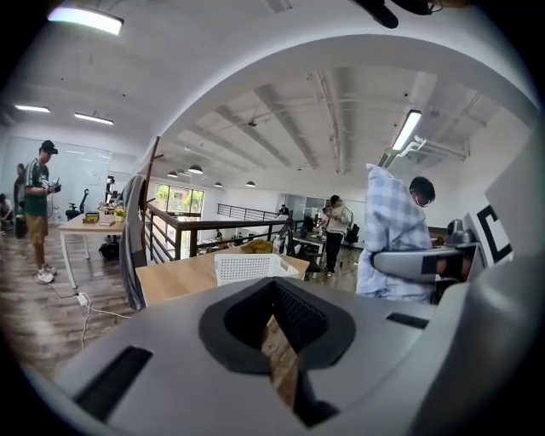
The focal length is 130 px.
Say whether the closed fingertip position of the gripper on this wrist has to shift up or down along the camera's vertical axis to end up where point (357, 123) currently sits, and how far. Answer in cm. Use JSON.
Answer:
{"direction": "up", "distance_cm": 219.3}

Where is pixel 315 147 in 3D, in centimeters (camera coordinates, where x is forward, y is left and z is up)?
(416.1, -157.2, 243.7)

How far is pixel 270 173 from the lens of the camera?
21.990 feet

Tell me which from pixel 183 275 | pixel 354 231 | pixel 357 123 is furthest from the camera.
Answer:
pixel 354 231

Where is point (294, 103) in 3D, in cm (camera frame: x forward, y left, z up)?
(225.0, -49.1, 245.0)

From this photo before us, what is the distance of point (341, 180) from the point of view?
545.4 cm

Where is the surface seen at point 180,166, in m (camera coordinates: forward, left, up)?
(5.750, 4.829, 2.613)

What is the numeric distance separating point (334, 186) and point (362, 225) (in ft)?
7.137

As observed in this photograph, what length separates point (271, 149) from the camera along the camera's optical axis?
4.900 meters

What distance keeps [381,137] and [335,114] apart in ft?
4.991

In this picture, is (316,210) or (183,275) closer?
(183,275)

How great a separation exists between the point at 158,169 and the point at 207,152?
8.675ft

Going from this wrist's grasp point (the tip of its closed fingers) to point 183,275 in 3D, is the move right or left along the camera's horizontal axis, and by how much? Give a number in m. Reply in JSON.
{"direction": "left", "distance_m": 0.554}

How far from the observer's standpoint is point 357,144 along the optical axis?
120.79 inches

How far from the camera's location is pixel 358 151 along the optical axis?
3.409 meters

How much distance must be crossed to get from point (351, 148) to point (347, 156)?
0.590 meters

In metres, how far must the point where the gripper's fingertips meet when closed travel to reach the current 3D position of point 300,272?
0.978

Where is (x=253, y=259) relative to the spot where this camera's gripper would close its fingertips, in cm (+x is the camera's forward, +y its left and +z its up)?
(57.2, 11.0, -18.9)

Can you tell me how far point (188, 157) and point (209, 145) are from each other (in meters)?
1.958

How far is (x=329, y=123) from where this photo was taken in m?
2.365

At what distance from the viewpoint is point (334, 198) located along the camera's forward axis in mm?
2697

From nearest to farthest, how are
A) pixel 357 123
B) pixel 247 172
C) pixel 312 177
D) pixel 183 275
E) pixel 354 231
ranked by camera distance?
1. pixel 183 275
2. pixel 357 123
3. pixel 354 231
4. pixel 312 177
5. pixel 247 172

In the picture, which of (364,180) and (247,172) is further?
(247,172)

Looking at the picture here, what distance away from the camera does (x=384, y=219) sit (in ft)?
0.425

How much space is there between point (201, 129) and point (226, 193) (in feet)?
13.770

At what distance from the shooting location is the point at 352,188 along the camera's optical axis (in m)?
5.259
